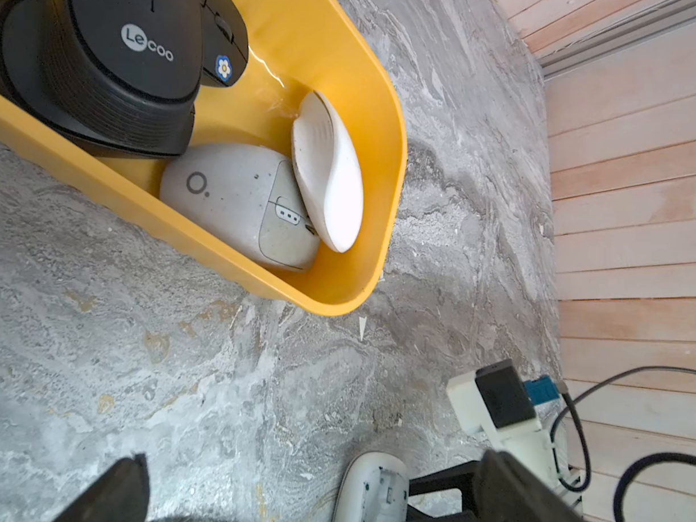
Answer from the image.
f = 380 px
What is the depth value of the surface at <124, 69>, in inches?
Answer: 5.3 in
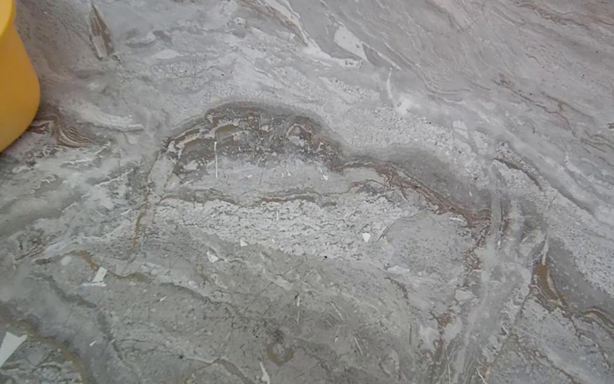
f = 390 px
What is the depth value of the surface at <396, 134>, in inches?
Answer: 11.6 in
